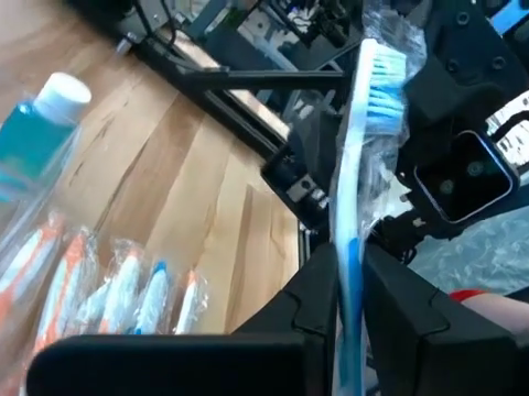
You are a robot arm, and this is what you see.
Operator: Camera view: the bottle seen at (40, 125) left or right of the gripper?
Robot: left
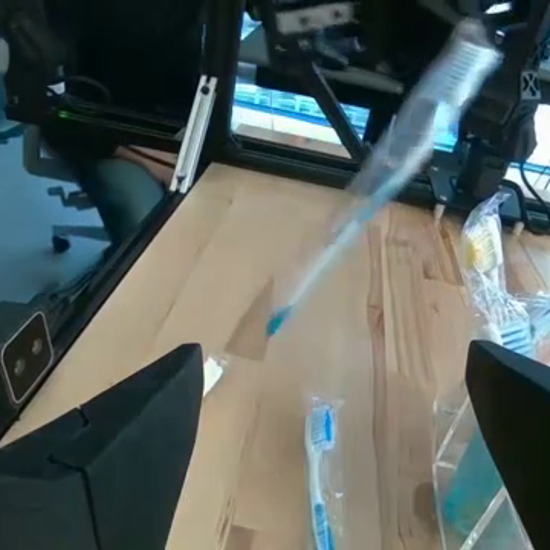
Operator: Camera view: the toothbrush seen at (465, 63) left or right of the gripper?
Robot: right
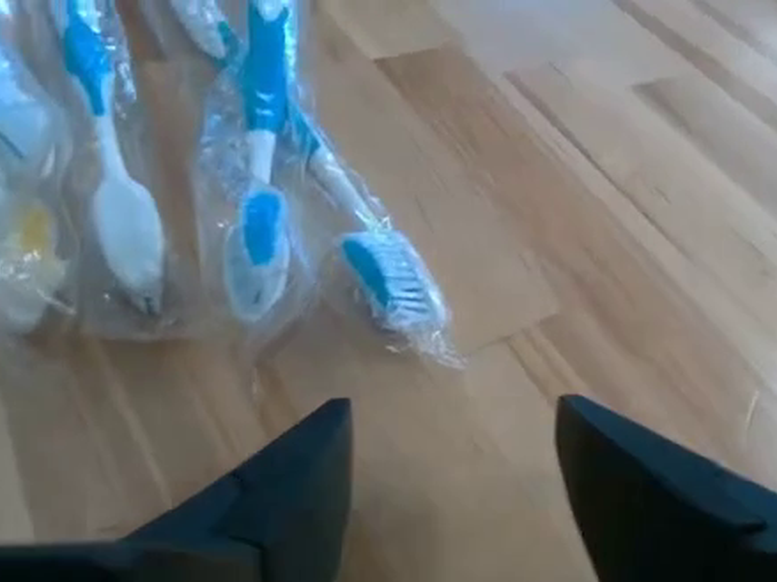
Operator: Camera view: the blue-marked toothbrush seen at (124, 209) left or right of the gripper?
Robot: left
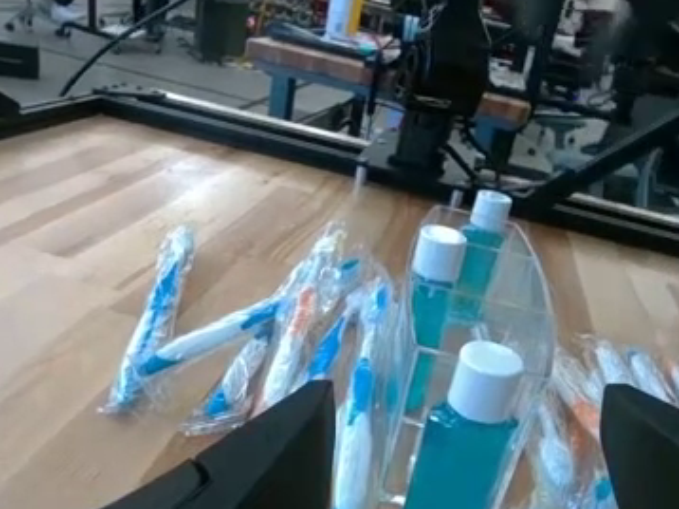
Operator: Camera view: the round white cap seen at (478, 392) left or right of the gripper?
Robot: right
